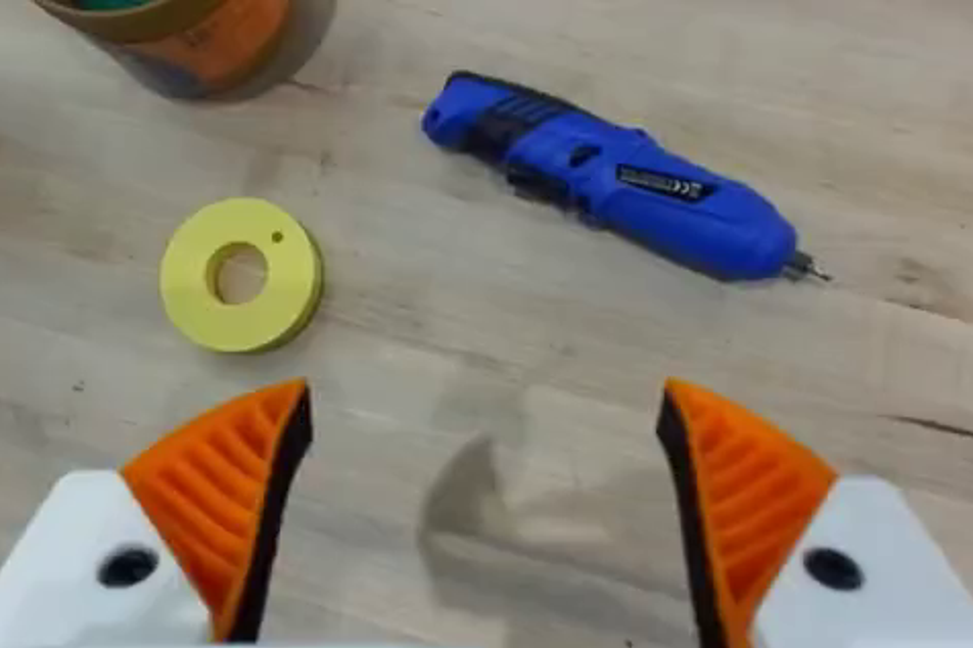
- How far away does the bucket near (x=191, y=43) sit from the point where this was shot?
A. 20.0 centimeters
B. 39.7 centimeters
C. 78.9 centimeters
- B.
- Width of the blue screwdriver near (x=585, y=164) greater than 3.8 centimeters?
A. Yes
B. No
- A.
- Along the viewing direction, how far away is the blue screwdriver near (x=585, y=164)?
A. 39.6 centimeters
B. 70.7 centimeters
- A.
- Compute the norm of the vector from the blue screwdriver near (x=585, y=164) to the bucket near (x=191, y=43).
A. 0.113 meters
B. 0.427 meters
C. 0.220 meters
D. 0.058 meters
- C.
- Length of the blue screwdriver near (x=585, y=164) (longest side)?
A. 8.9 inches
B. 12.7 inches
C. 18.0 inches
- A.
